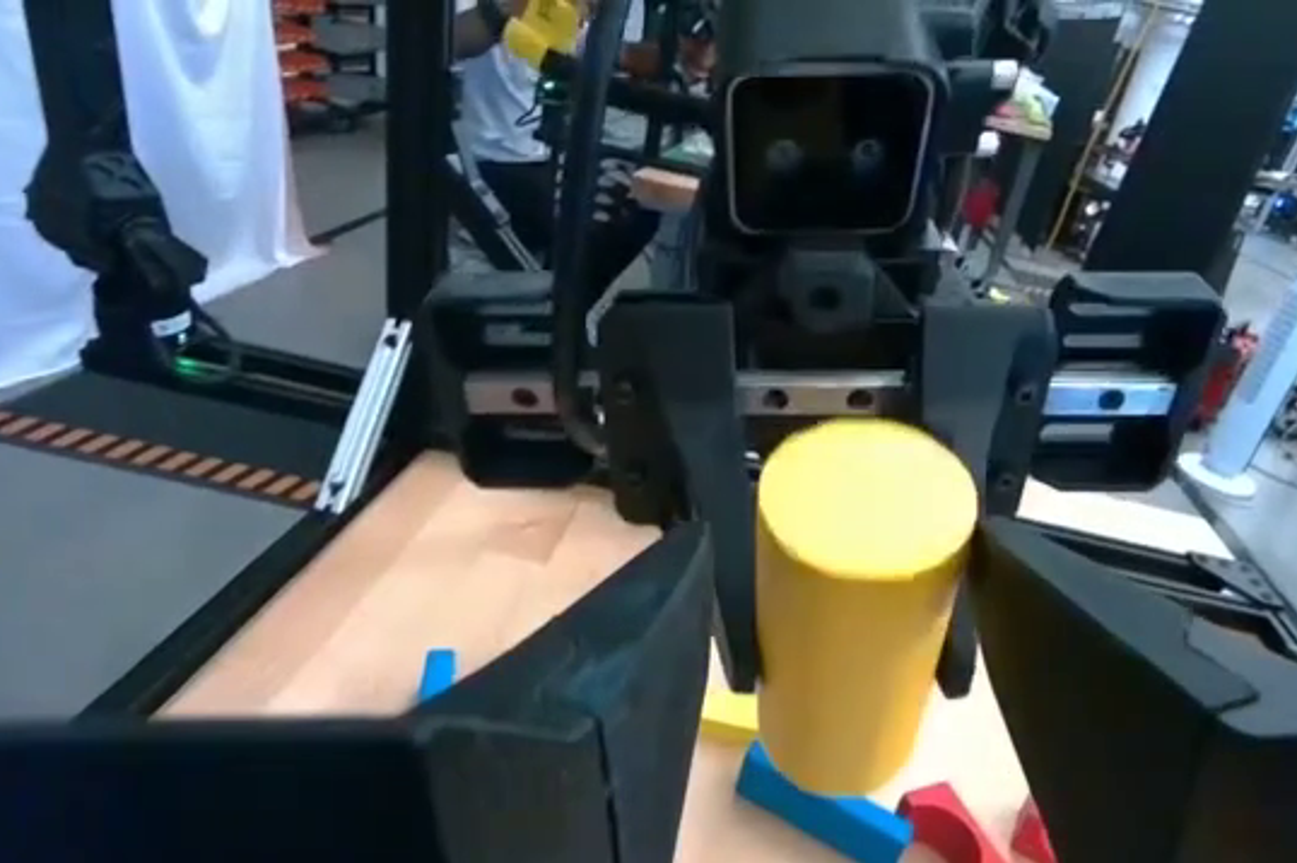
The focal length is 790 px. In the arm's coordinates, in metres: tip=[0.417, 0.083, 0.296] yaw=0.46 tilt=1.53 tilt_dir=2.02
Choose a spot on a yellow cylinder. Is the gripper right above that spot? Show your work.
Yellow cylinder: at (869, 497)
Going straight down, the gripper lands at: (831, 566)
Error right in the picture: about 0.003 m
Error up in the picture: about 0.001 m
Picture right, in the arm's axes = (cos(yaw), sin(yaw)) = (cos(0.46), sin(0.46)) = (0.896, 0.444)
Picture up, in the arm's axes = (-sin(yaw), cos(yaw)) = (-0.444, 0.896)
Move = error right * picture right + error up * picture up = 0.003 * (0.896, 0.444) + 0.001 * (-0.444, 0.896) = (0.002, 0.002) m
Target = tip + move = (0.417, 0.083) + (0.002, 0.002) = (0.419, 0.085) m
Length of the move = sqrt(0.002^2 + 0.002^2) = 0.003 m
Lined up (within 0.02 m)? 0.003 < 0.02, so yes
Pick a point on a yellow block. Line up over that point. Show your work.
Yellow block: at (729, 712)
Going straight down, the gripper lands at: (831, 566)
Error right in the picture: about 0.026 m, after correcting for the viewing angle (in raw pixels, the point is left of the landing spot)
Error up in the picture: about 0.256 m, after correcting for the viewing angle (in raw pixels, the point is below the landing spot)
Picture right, in the arm's axes = (cos(yaw), sin(yaw)) = (cos(0.46), sin(0.46)) = (0.896, 0.444)
Picture up, in the arm's axes = (-sin(yaw), cos(yaw)) = (-0.444, 0.896)
Move = error right * picture right + error up * picture up = 0.026 * (0.896, 0.444) + 0.256 * (-0.444, 0.896) = (-0.090, 0.241) m
Target = tip + move = (0.417, 0.083) + (-0.090, 0.241) = (0.327, 0.324) m
Length of the move = sqrt((-0.090)^2 + 0.241^2) = 0.257 m
Lined up before moving (within 0.02 m)? 0.257 >= 0.02, so no
